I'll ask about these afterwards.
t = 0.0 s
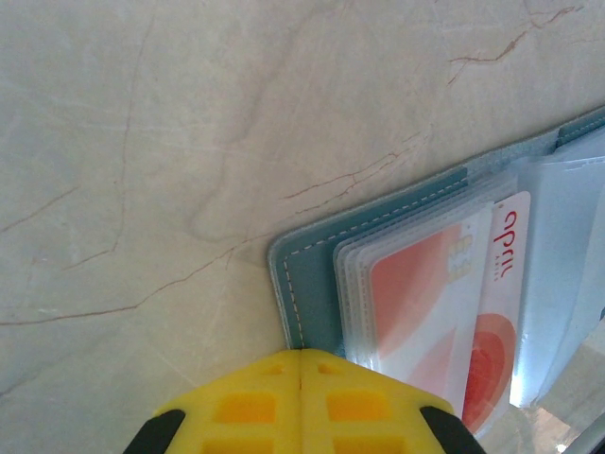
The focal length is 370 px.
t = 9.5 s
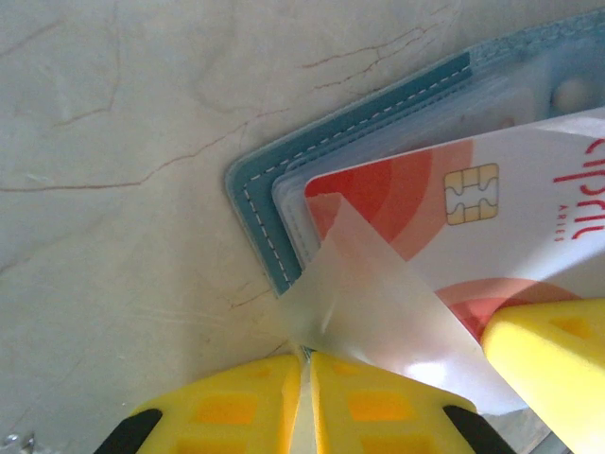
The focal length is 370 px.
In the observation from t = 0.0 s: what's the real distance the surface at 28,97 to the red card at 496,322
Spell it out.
twelve centimetres
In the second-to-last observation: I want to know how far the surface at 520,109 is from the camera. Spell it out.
eleven centimetres
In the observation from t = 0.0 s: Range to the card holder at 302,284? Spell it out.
eight centimetres
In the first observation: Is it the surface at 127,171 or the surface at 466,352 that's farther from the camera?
the surface at 466,352
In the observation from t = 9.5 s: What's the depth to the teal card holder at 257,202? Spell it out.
seven centimetres
